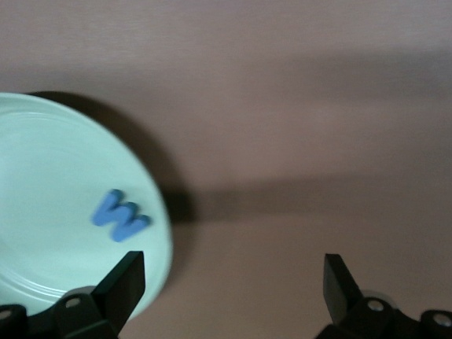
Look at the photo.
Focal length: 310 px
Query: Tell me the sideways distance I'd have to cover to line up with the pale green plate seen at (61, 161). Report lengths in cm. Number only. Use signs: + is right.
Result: -13.6
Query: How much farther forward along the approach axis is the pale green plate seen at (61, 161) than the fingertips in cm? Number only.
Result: 7.0
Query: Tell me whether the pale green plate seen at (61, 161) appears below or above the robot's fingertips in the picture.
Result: above
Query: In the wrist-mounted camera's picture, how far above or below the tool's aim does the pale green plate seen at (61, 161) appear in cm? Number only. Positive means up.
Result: 5.0
